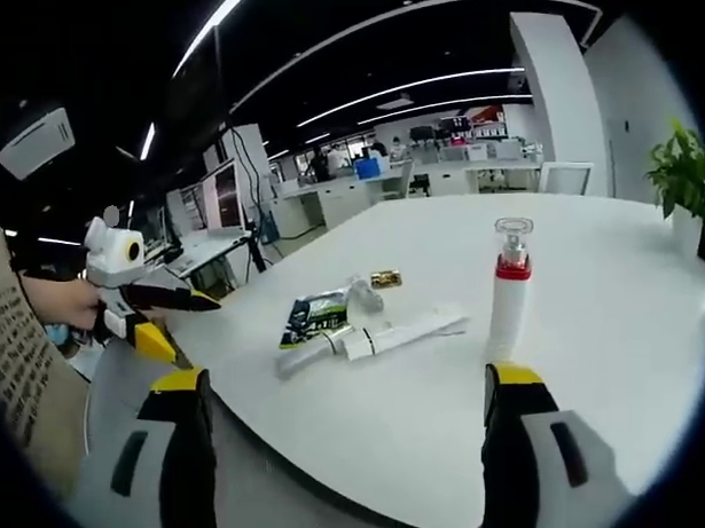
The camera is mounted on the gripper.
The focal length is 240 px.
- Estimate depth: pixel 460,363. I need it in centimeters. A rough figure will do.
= 26
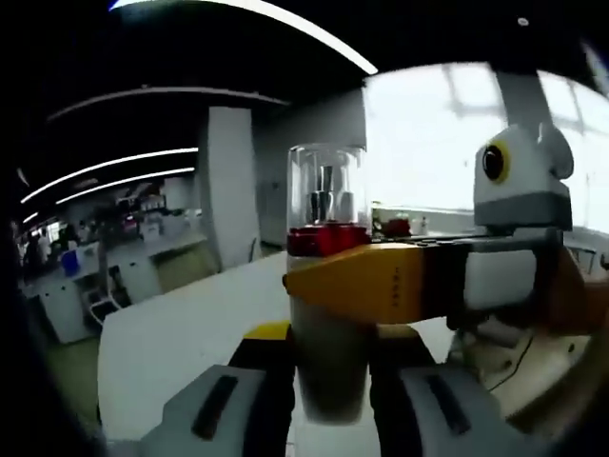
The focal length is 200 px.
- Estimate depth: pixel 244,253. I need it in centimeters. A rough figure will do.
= 292
